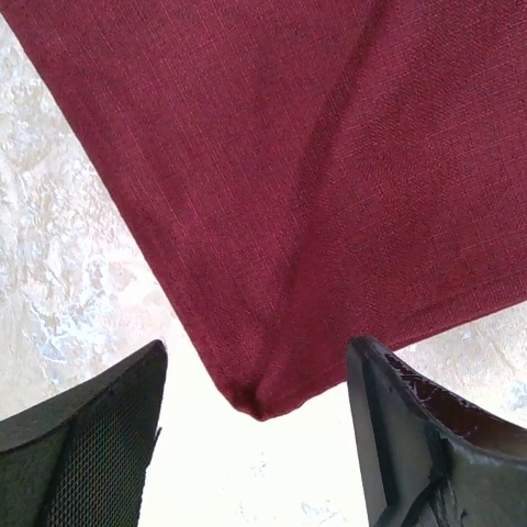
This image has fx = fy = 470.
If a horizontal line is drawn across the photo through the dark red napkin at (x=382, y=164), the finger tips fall below it.
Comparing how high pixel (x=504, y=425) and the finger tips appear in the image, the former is lower.
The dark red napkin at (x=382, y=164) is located 0.08 m from the end effector's fingertips.
